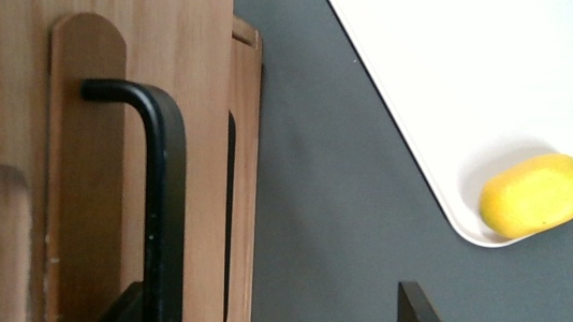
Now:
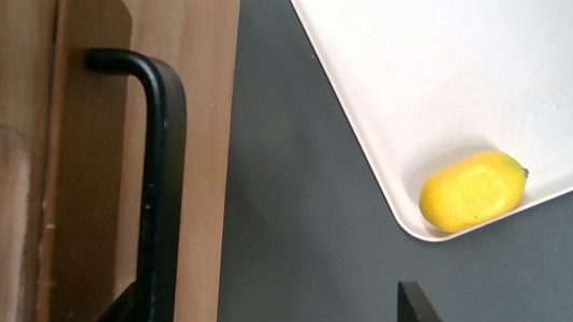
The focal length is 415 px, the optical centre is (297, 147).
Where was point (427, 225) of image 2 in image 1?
[485, 231]
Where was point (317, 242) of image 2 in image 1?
[366, 251]
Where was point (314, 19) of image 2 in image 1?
[357, 22]
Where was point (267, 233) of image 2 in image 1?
[313, 244]
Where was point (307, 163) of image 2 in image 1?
[353, 171]
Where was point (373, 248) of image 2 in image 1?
[427, 256]
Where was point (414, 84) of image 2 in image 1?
[466, 86]
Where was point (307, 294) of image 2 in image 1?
[358, 305]
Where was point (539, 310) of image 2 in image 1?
out of view
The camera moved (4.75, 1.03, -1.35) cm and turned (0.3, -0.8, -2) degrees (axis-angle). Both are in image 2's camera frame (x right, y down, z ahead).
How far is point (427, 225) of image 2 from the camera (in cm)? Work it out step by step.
In image 1: (485, 231)
Lens distortion: small
With the camera's turn undone = (485, 231) rotated by (-0.3, 0.8, 2) degrees = (489, 240)
Parallax in x = 489 - 427 = 62 px
Pixels from centre = 489 - 297 = 192 px
Depth = (focal length * move right - pixels from centre * move ahead) / parallax = (415 * 4.75 - 192 * (-1.35)) / 62 = (1971.25 - (-259.2)) / 62 = 2230.45 / 62 = 36.0 cm
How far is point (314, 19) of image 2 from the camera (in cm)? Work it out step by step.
In image 1: (357, 22)
Lens distortion: small
With the camera's turn undone = (357, 22) rotated by (-0.3, 0.8, 2) degrees = (367, 26)
Parallax in x = 367 - 314 = 53 px
Pixels from centre = 367 - 297 = 70 px
Depth = (focal length * move right - pixels from centre * move ahead) / parallax = (415 * 4.75 - 70 * (-1.35)) / 53 = (1971.25 - (-94.5)) / 53 = 2065.75 / 53 = 39.0 cm
